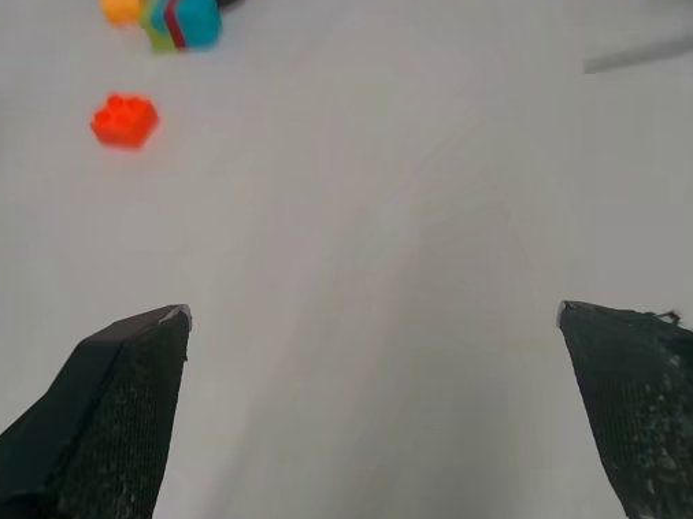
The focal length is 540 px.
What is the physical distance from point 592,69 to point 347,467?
26.9 cm

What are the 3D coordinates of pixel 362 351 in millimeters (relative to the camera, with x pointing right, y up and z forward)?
(7, -41, 242)

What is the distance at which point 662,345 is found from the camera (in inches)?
2.90

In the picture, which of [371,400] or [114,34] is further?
[114,34]

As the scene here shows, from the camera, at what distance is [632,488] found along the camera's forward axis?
80mm

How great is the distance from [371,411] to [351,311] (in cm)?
4.9

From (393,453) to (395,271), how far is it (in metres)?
0.09

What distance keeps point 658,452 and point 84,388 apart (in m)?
0.08

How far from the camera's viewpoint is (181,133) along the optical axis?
13.81 inches

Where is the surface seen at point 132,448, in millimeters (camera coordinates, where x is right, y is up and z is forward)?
(-29, -26, 72)

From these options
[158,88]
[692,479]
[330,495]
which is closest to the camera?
[692,479]

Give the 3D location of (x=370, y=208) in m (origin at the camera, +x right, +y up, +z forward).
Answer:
(0.012, 0.027, 0.288)

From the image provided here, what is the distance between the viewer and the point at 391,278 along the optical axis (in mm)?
261

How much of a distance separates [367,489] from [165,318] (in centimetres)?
14.6

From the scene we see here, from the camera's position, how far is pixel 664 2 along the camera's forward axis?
348 millimetres

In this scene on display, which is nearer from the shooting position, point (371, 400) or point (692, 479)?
point (692, 479)

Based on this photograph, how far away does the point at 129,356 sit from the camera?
7.4cm

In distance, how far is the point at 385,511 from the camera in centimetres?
20.2

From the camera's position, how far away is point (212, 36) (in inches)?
15.79

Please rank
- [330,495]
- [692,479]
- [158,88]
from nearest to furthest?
1. [692,479]
2. [330,495]
3. [158,88]

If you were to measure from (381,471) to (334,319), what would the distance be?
0.237 feet

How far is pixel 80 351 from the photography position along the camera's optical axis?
0.07 metres

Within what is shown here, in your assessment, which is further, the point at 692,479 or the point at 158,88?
the point at 158,88
